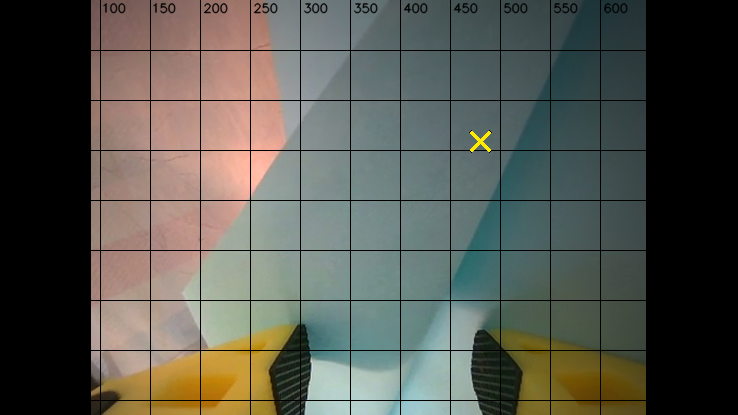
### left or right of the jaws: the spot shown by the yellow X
Right.

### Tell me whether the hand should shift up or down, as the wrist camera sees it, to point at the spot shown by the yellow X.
Up.

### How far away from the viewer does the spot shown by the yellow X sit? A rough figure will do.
67 millimetres.

